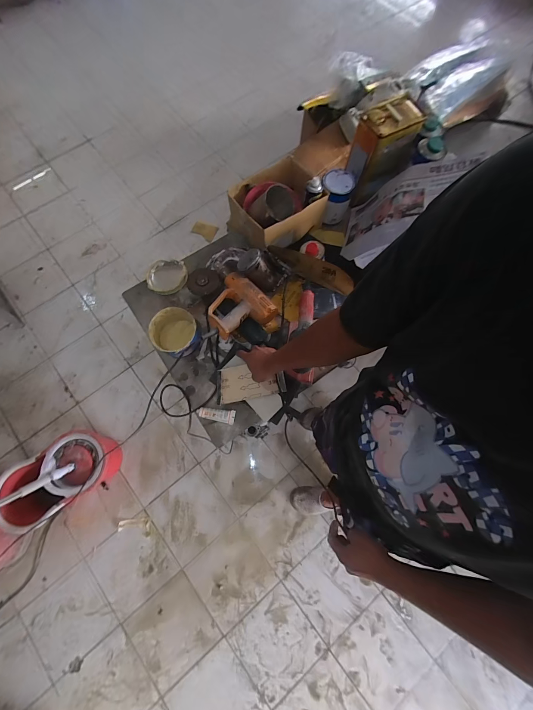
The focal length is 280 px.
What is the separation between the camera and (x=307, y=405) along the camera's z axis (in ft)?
4.570

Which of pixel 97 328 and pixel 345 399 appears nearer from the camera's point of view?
pixel 345 399

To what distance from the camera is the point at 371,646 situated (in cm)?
112.0

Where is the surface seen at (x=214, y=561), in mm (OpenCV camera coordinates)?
(-221, 881, 1197)

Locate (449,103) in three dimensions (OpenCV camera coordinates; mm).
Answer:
(1024, -1407, 1571)

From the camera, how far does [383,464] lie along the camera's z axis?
1.185 ft

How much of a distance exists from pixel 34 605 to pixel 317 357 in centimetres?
159.2

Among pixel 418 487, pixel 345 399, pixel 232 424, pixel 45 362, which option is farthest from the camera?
pixel 45 362

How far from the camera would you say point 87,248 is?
1.647 meters

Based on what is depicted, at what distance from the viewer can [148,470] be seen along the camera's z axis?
1304 millimetres

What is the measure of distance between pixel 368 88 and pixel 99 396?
2205 millimetres

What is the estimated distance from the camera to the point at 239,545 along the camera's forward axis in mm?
1217

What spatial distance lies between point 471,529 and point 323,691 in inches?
54.28

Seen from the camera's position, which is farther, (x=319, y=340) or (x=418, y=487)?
(x=319, y=340)

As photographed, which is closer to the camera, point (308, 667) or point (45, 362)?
point (308, 667)

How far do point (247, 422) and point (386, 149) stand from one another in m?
0.883

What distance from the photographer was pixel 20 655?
1108 millimetres

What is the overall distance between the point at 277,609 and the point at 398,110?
1.809 meters

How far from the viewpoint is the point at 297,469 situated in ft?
4.245

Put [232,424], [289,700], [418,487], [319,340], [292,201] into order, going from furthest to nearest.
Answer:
[289,700] → [292,201] → [232,424] → [319,340] → [418,487]

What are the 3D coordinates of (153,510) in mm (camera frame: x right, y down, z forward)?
(-504, 692, 1247)

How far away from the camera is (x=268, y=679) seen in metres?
1.078

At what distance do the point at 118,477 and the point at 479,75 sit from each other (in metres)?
3.033
